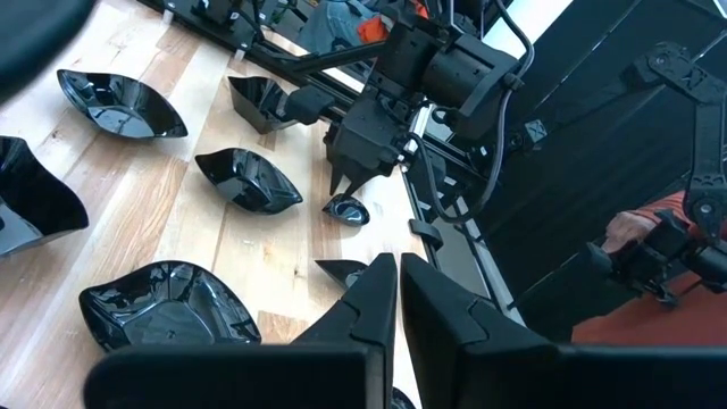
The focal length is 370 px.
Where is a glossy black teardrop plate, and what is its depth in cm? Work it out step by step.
Pixel: (253, 185)
Edge pixels: (219, 151), (280, 211)
Apparent size = √((280 − 219)² + (211 − 151)²) = 86 px
Physical size ≈ 8.5 cm
Distance from the camera = focal length × physical size / apparent size = 370 × 8.5 / 86 = 36.6 cm
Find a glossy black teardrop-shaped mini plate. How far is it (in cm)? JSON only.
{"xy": [167, 306], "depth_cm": 24.5}
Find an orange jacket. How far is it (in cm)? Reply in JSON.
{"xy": [372, 30], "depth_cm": 191.4}
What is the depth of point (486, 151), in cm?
80.8
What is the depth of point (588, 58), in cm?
223.2
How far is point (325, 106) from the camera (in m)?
0.400
